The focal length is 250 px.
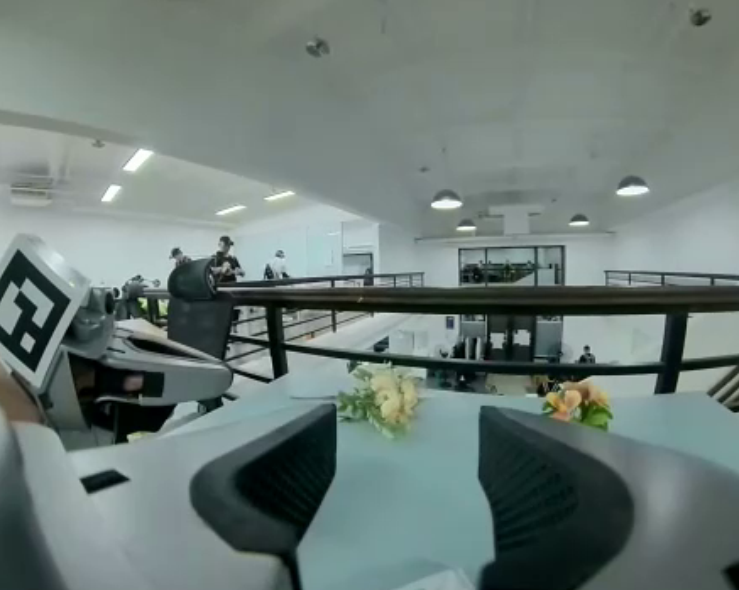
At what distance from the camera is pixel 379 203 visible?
190.47 inches

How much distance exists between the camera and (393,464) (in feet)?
1.225

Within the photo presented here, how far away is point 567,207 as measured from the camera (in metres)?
4.510

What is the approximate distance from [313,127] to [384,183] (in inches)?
77.83

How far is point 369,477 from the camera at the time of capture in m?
0.346

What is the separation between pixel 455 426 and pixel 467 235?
6.385 meters

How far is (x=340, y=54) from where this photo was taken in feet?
7.095

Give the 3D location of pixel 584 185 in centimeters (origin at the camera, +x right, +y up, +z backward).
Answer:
(429.4, 225.4, -383.7)

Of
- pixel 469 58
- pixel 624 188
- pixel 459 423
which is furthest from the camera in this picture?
pixel 624 188

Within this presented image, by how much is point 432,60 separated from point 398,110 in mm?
914

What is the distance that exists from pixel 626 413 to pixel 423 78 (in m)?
3.557

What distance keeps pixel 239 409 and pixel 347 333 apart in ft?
10.444

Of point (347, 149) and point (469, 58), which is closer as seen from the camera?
point (469, 58)

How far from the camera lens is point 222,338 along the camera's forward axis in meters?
0.914

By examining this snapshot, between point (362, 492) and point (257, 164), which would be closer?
point (362, 492)

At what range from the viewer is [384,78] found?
98.02 inches

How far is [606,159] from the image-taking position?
9.640 feet

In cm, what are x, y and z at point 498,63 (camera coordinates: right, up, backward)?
(136.9, 266.1, -204.4)

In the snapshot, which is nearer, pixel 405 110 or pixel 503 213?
pixel 405 110

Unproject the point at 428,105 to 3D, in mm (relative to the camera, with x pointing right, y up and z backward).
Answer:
(726, 2557, -2886)

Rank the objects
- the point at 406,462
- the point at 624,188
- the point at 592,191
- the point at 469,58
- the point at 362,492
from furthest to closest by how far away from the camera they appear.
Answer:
1. the point at 592,191
2. the point at 624,188
3. the point at 469,58
4. the point at 406,462
5. the point at 362,492

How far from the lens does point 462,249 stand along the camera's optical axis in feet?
20.072

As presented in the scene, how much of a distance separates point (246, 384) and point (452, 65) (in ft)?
11.688
